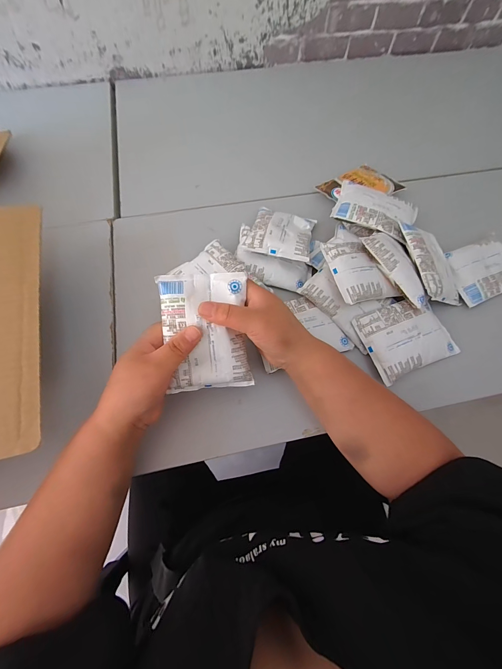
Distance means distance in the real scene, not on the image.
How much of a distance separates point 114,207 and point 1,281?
0.801ft

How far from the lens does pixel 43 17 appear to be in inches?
20.87

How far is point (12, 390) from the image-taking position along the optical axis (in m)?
0.269

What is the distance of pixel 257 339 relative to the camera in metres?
0.290

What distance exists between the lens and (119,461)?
280mm

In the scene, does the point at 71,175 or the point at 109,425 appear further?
the point at 71,175

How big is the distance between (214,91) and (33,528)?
884mm

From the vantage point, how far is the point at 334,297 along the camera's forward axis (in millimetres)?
394

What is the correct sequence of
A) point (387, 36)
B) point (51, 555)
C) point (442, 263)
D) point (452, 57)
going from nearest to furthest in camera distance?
point (51, 555), point (442, 263), point (387, 36), point (452, 57)

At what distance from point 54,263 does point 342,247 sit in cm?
44.1

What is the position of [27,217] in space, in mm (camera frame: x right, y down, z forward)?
(-272, -142, 346)

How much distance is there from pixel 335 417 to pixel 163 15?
2.643 feet

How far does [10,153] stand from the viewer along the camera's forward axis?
0.531m

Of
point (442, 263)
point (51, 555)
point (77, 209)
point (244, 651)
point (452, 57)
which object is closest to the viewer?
point (244, 651)

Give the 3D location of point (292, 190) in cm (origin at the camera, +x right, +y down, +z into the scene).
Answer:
(14.6, -50.4, 99.6)

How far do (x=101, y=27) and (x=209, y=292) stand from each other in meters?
0.652

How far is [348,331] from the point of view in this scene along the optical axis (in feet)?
1.307

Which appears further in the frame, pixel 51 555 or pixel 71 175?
pixel 71 175

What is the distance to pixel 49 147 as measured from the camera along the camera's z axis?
54.8 cm

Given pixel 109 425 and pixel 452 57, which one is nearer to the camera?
pixel 109 425

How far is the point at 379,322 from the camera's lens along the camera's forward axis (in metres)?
0.387

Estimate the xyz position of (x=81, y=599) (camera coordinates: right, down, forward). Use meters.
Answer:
(-0.148, 0.233, 0.250)

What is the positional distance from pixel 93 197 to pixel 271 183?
598mm
